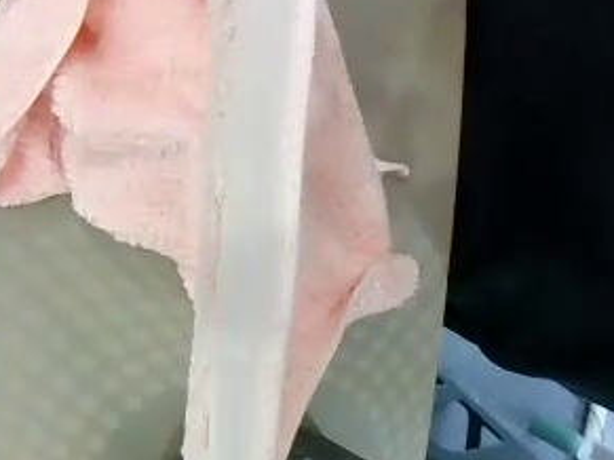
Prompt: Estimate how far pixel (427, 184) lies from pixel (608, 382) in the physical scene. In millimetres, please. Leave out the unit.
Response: 209

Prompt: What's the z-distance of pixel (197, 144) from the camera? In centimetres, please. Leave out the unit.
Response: 46.4

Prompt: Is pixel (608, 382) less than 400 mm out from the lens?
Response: No

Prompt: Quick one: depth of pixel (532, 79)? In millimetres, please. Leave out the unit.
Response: 560

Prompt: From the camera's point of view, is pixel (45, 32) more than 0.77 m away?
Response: No

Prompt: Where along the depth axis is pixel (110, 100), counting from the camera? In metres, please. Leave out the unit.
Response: 0.439

